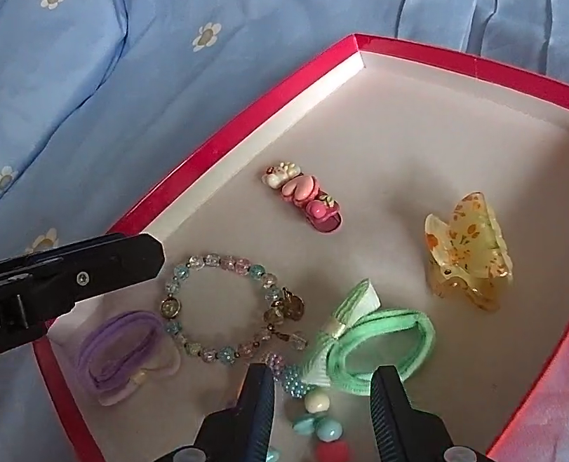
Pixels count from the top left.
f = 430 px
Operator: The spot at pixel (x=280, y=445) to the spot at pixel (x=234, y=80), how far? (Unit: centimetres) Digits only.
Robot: 34.1
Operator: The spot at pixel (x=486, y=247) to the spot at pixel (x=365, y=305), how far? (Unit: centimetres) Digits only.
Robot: 5.2
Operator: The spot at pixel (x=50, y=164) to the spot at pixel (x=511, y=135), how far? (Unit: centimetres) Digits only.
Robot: 52.0
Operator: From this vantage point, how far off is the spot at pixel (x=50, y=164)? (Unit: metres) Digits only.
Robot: 0.502
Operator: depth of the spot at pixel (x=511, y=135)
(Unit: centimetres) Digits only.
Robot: 20.9
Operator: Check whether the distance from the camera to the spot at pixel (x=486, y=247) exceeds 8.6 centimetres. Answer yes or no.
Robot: yes
